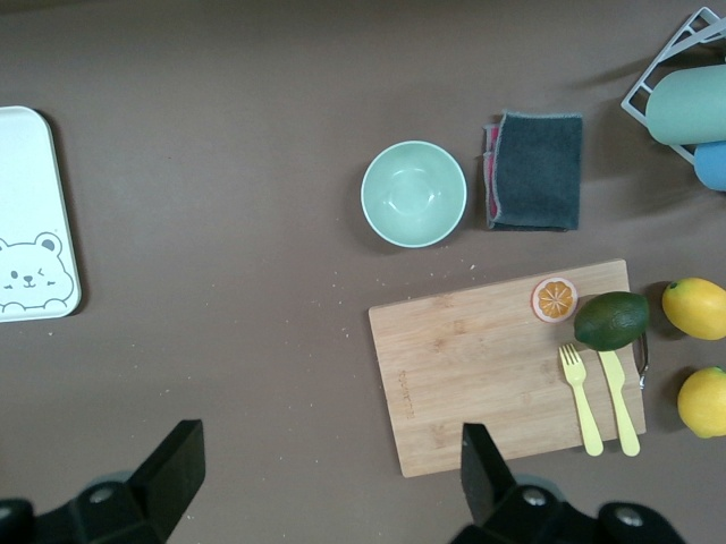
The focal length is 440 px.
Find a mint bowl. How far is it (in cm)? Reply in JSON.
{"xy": [413, 193], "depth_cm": 53.5}
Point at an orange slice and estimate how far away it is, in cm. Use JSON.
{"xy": [555, 299], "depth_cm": 54.6}
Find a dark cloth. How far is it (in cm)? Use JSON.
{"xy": [535, 170], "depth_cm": 52.6}
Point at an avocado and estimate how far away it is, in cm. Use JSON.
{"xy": [610, 320], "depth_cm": 49.6}
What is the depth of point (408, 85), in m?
0.533
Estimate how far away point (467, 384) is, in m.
0.567
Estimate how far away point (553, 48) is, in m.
0.524
